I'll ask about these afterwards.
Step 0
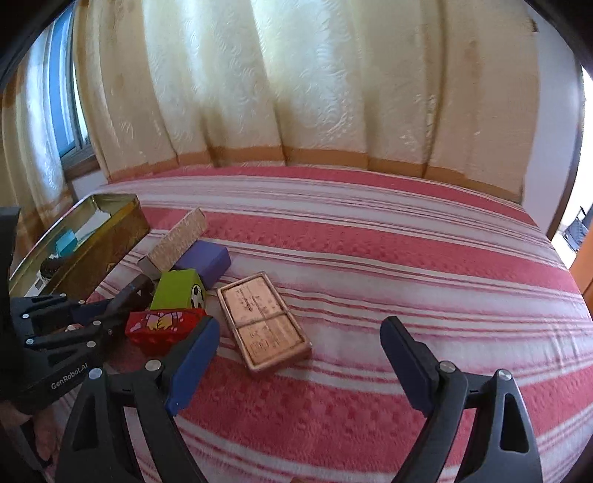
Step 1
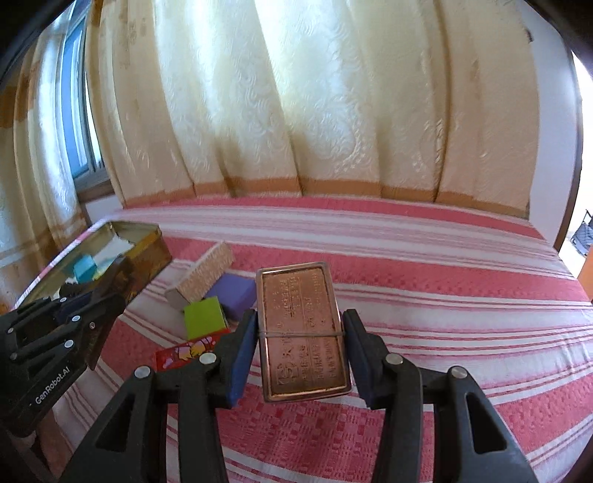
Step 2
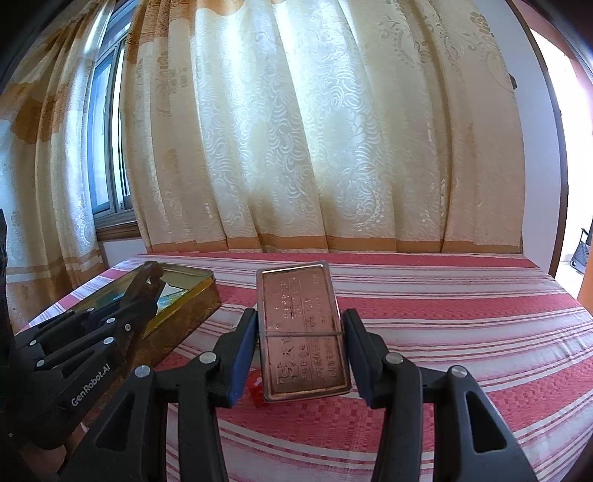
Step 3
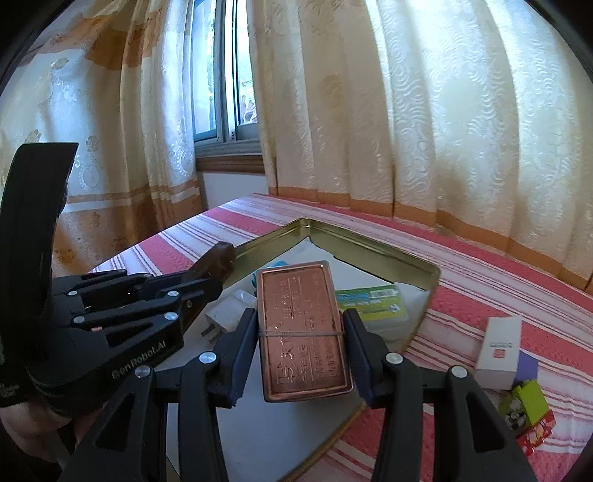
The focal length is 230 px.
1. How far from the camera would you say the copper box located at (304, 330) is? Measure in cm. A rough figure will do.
11 centimeters
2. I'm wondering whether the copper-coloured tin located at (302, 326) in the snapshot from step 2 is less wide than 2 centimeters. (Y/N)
N
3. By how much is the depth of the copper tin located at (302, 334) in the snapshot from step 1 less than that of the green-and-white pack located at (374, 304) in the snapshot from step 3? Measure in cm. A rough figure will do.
8 centimeters
